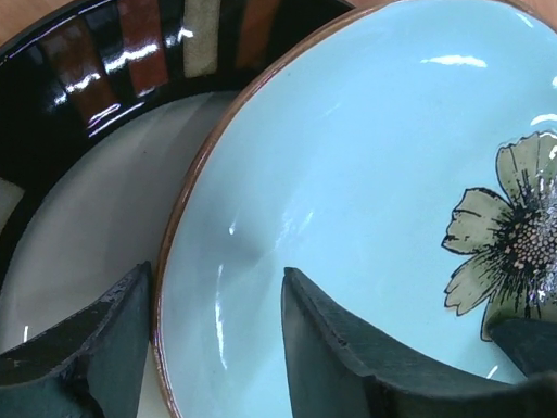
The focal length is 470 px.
> Depth estimate for point <61, 143>, please. Use mm. Digits only.
116
> Tell me the distance between point <61, 143> and point <193, 5>. Use mm. Digits only.
51
> Work out how much farther point <413, 53> lies from the camera than point <72, 333> does. Use mm. Digits only.
65
> Is point <292, 112> less than 100mm from the camera?
Nope.
> How far does the camera sit from point <193, 5>, in mm? Digits only.
124
> Can you estimate how far point <292, 112> is from point <72, 333>, in mm? Digits only.
86
> Between point <41, 306> and point <298, 112>, how far is it, in mm? Digits only.
94
> How much distance separates the camera from point <298, 112>, in mm? Digits only.
139
